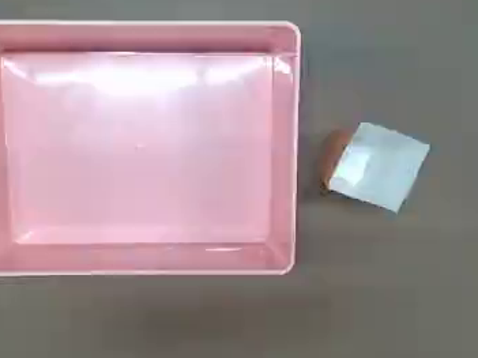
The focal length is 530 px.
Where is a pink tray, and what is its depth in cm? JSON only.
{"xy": [124, 146], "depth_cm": 59.6}
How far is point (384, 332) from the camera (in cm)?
64.8
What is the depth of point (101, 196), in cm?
60.6
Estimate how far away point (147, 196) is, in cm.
60.7
